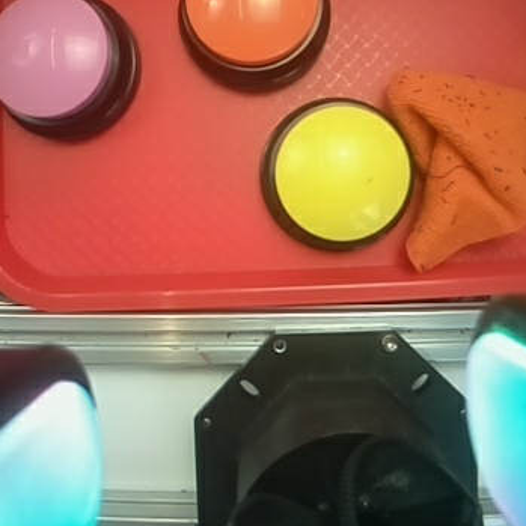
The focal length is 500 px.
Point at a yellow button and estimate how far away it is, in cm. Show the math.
Location: (339, 174)
Edge pixels: (283, 229), (389, 122)
Apparent size = √((389 - 283)² + (229 - 122)²) = 151 px
True size ≈ 8.1 cm
Distance = focal length × true size / apparent size = 500 × 8.1 / 151 = 26.8 cm
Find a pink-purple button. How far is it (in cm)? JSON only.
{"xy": [51, 53], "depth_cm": 26.6}
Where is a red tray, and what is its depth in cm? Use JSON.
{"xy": [134, 237], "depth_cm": 29.1}
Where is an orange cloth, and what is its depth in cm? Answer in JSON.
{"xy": [483, 162], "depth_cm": 25.2}
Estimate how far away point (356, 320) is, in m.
0.286
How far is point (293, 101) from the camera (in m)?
0.295
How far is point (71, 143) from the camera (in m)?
0.293
